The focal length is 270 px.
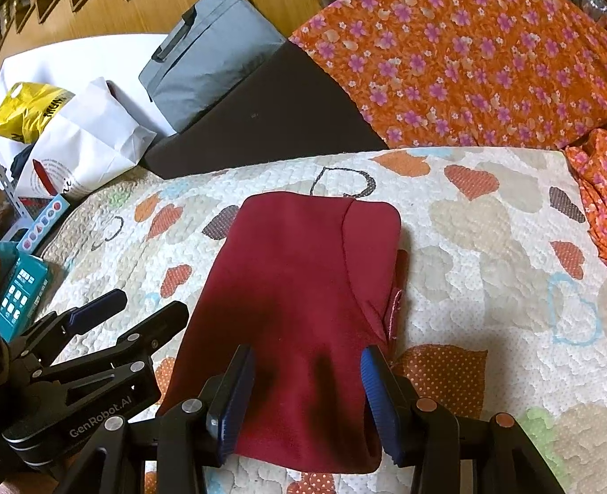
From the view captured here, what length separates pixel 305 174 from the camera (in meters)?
0.469

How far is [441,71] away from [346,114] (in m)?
0.202

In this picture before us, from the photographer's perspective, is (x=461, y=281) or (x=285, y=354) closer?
(x=285, y=354)

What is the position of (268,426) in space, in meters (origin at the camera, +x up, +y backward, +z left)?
(-0.112, -0.145, 0.022)

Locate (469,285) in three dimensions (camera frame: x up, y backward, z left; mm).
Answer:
(-34, -242, -169)

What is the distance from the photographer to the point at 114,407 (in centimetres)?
8.0

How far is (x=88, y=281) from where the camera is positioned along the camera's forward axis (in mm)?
430

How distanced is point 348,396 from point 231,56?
63.2 cm

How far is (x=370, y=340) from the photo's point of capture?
16.7 cm

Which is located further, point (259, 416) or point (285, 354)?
point (285, 354)

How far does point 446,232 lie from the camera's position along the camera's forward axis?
296 mm

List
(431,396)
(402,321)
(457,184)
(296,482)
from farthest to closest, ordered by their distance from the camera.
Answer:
1. (457,184)
2. (402,321)
3. (431,396)
4. (296,482)

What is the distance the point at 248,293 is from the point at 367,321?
0.103 m

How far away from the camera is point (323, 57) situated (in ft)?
1.347

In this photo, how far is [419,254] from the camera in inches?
11.20

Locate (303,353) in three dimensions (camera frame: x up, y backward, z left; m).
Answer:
(-0.071, -0.173, 0.000)

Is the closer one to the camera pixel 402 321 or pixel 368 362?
pixel 368 362

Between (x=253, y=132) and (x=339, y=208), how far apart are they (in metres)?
0.382

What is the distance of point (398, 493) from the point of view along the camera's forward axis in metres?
0.128

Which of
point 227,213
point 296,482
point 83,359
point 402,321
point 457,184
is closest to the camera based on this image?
point 83,359

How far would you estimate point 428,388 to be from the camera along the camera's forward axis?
0.182 meters

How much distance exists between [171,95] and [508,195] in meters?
0.730

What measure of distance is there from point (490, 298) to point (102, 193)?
0.911 m
